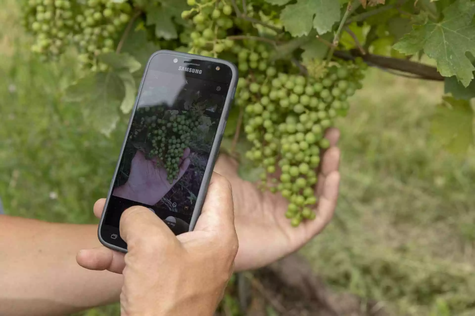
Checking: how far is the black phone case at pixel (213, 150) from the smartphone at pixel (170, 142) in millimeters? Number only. 37
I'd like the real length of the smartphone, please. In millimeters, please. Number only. 169
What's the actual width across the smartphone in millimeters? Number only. 74
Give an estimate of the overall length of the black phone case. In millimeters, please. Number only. 171
